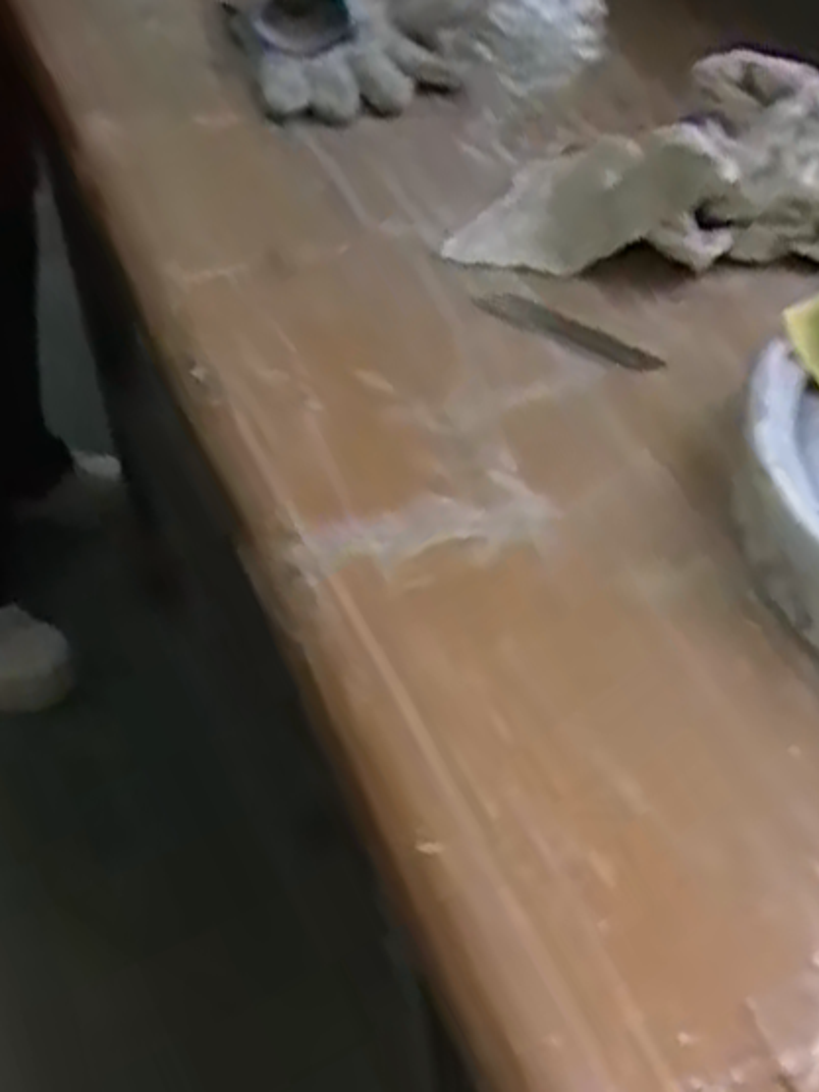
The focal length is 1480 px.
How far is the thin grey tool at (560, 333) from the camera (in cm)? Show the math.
Opposite edges: (480, 297), (663, 367)
Physical span parallel to the image plane ≈ 8.5 cm
Span in pixels = √((663 − 480)² + (367 − 297)²) = 196 px
Depth = focal length × physical span ÷ span in pixels = 1480 × 8.5 ÷ 196 = 64.2 cm
